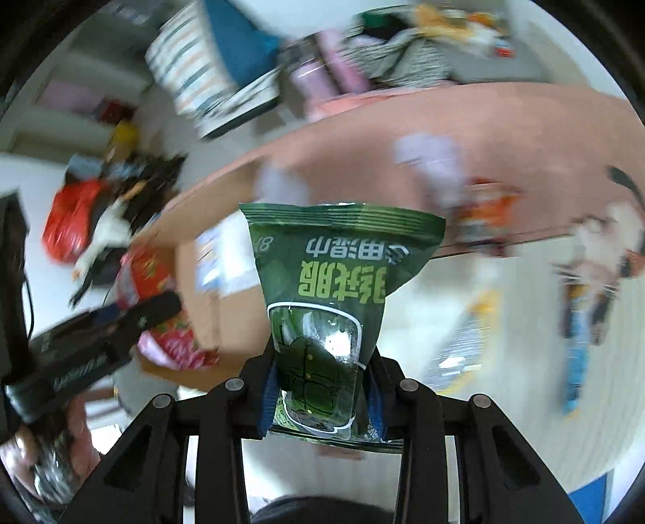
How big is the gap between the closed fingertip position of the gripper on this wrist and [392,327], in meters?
0.18

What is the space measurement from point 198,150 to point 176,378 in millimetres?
1861

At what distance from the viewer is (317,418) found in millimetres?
93

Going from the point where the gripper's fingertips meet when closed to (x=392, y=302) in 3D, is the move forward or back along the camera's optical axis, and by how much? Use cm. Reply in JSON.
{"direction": "forward", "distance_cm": 15.4}

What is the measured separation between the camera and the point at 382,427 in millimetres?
62

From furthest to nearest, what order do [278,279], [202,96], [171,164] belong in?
[171,164]
[202,96]
[278,279]

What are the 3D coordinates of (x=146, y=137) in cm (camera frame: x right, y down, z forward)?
(-216.3, -168.6, 217.0)

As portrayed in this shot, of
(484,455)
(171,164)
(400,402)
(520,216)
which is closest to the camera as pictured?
(484,455)

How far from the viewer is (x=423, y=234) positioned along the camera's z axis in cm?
8.0

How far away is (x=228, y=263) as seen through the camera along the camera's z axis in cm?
31.7

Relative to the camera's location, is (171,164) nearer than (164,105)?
Yes

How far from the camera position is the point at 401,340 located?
276 millimetres

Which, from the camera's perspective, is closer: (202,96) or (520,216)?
(520,216)

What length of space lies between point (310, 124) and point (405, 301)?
0.30 meters

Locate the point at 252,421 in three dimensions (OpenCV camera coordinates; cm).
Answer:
(-2.0, 4.3, 6.1)

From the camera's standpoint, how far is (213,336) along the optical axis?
39.6 centimetres

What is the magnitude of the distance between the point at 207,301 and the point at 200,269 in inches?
2.42

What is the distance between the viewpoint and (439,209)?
24.3cm

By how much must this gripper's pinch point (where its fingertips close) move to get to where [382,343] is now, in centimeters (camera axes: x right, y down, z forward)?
(7.3, 4.7, 15.6)

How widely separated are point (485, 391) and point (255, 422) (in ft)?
0.96

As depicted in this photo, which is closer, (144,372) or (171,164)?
(144,372)

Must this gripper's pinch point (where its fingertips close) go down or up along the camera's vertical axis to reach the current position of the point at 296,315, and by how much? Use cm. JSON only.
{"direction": "up", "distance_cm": 2.2}

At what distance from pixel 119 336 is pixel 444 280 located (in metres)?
0.30

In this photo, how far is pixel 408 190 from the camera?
0.917ft

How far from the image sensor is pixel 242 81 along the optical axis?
2.373 feet

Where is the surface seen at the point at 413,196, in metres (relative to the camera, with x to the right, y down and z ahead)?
(0.112, -0.093, 0.277)

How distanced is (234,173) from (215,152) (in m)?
1.58
